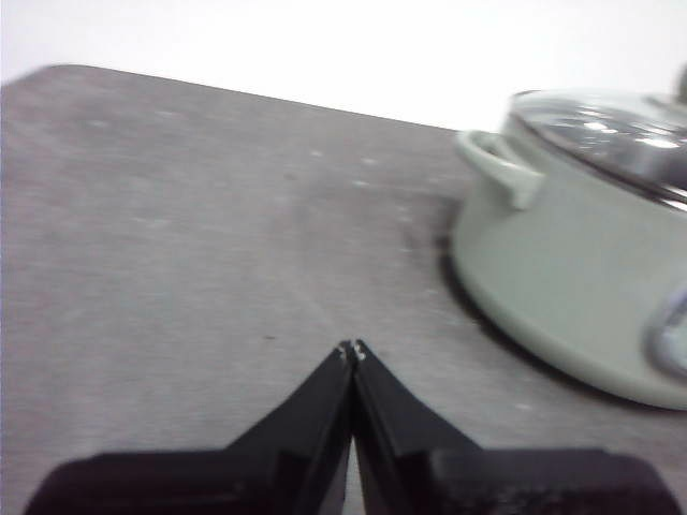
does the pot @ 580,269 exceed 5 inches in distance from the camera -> Yes.
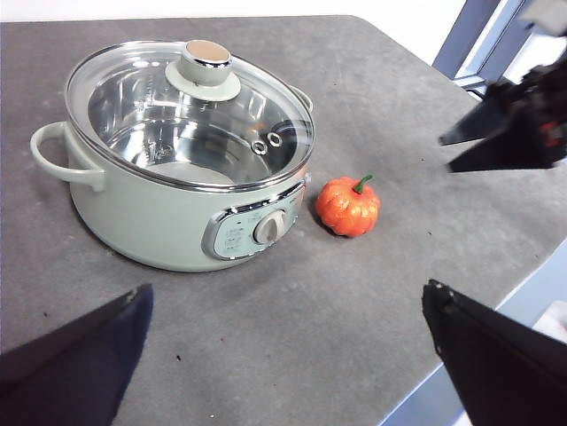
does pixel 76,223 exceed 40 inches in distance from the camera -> No.
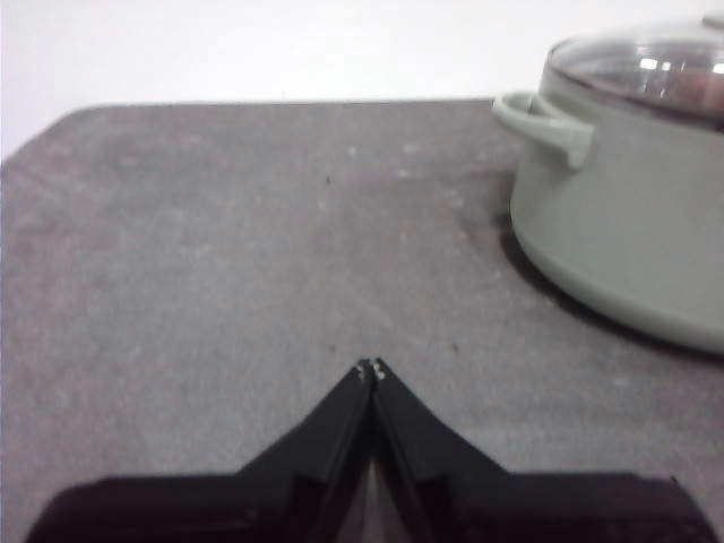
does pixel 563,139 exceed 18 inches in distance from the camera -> No.
